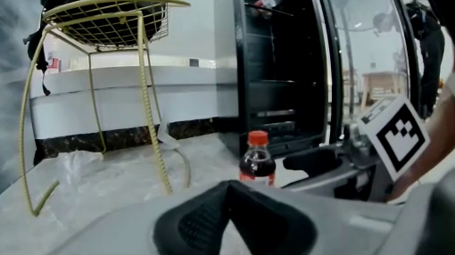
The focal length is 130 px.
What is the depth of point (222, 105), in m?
0.545
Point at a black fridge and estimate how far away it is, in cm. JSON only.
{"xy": [281, 39], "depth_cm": 61.7}
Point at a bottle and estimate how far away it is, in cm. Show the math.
Location: (258, 160)
Opposite edges: (242, 157), (271, 157)
Apparent size = 271 - 242 = 29 px
Real size: about 4.5 cm
Distance = focal length * real size / apparent size = 130 * 4.5 / 29 = 20.2 cm
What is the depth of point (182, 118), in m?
0.680
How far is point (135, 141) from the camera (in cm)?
56.2
